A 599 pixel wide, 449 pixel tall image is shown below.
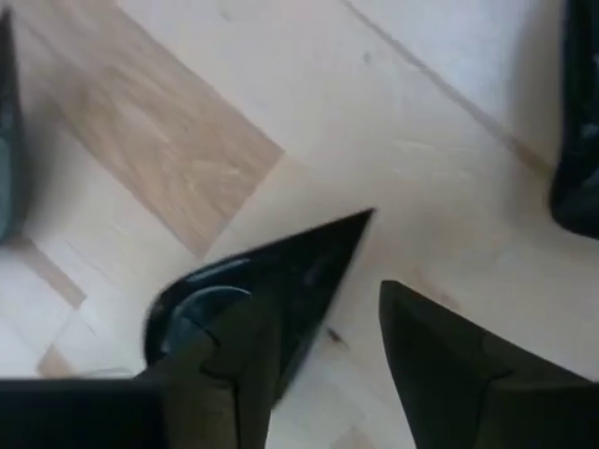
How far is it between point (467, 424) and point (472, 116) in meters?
0.077

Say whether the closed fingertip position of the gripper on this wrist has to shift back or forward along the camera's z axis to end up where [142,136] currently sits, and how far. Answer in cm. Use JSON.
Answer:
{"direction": "forward", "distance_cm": 2.8}

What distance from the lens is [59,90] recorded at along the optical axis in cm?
14.2

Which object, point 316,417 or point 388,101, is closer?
point 388,101

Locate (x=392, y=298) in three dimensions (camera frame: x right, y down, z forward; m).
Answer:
(0.022, 0.017, 0.095)

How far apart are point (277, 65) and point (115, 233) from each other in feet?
0.271

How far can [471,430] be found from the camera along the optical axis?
0.063 metres

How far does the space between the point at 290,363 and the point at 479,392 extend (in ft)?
0.240

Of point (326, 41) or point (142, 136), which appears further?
point (142, 136)

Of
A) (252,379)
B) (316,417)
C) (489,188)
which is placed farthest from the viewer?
(316,417)

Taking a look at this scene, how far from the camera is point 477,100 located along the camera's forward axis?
0.352 feet

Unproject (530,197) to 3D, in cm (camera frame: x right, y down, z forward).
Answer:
(6.1, -0.7, 10.7)

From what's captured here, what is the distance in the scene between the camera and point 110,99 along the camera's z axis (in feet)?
0.456

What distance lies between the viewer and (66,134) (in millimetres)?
144

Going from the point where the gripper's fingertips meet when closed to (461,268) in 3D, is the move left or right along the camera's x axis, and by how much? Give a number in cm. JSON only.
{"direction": "right", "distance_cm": 3.7}

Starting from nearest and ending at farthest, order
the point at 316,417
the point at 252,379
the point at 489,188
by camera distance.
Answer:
the point at 252,379
the point at 489,188
the point at 316,417

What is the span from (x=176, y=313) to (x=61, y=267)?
62 millimetres

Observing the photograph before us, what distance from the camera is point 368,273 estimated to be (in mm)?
122

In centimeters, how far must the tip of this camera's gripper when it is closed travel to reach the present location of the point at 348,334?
2.5

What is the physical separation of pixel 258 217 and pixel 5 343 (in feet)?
0.428

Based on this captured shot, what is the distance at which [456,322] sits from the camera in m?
0.080

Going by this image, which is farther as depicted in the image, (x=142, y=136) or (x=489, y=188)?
(x=142, y=136)

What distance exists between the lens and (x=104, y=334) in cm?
15.4

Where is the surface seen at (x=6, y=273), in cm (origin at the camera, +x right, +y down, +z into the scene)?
(-12.1, 2.0, 16.5)

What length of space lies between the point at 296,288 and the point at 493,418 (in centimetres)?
6.7

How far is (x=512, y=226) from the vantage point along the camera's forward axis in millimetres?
110

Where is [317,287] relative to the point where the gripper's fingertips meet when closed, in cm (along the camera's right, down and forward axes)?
(-0.3, -0.1, 1.1)
